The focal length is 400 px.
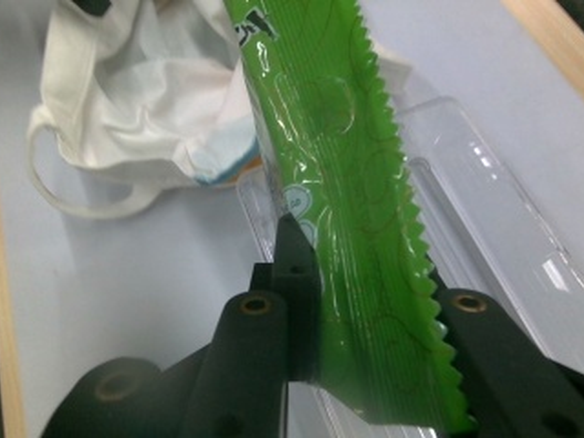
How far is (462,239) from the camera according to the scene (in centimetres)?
29.8

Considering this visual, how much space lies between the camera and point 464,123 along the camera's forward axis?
0.335 meters

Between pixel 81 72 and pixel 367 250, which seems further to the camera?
pixel 81 72

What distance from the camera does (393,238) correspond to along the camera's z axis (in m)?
0.077

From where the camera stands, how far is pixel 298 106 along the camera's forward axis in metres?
0.100

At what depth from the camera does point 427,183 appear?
0.317 m

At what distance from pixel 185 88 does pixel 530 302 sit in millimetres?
319

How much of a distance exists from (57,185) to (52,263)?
0.228ft

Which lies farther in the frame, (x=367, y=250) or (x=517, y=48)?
(x=517, y=48)

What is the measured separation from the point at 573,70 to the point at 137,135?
0.389m

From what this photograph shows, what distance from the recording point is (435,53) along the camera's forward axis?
36.4cm

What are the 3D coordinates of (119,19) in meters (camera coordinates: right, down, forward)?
(-0.148, -0.172, 0.344)

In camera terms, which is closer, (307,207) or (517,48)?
(307,207)

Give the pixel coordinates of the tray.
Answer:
(499, 265)

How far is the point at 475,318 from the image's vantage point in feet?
0.233

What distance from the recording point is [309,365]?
0.085 metres

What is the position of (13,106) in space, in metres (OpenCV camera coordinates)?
(-0.257, -0.104, 0.371)

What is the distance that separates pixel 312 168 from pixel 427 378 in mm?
51

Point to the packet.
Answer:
[345,183]
